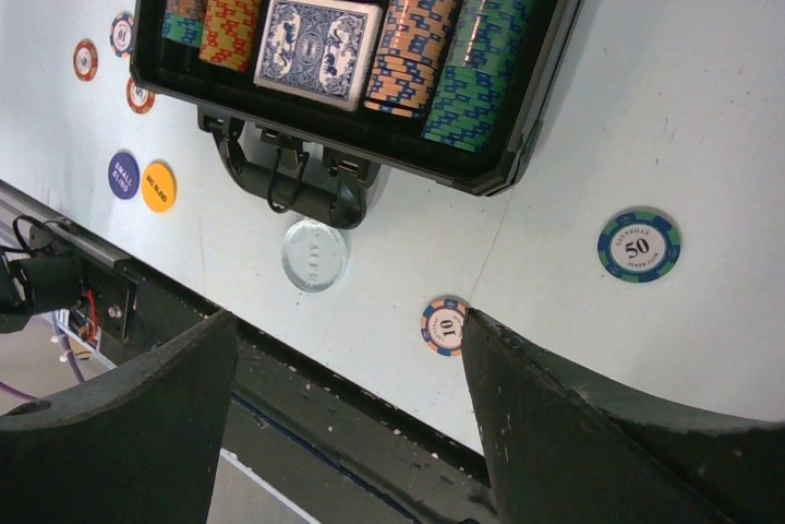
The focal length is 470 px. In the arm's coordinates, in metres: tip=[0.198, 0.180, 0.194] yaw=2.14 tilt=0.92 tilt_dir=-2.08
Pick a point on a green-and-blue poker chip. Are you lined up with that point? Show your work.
Green-and-blue poker chip: pixel (640, 237)
Going straight down, the gripper lands at: (497, 265)
Offset right in the picture ~ 0.079 m
Offset up in the picture ~ 0.021 m
Picture right, in the arm's axes = (cos(yaw), sin(yaw)) = (cos(2.14), sin(2.14)) = (-0.539, 0.842)
Picture up, in the arm's axes = (-sin(yaw), cos(yaw)) = (-0.842, -0.539)
Move = offset right * picture right + offset up * picture up = 0.079 * (-0.539, 0.842) + 0.021 * (-0.842, -0.539) = (-0.060, 0.055) m
Goal = tip + move = (0.198, 0.180) + (-0.060, 0.055) = (0.138, 0.235) m
Length of the move = sqrt((-0.060)**2 + 0.055**2) = 0.081 m
Lined up (within 0.02 m)? 0.081 >= 0.02, so no
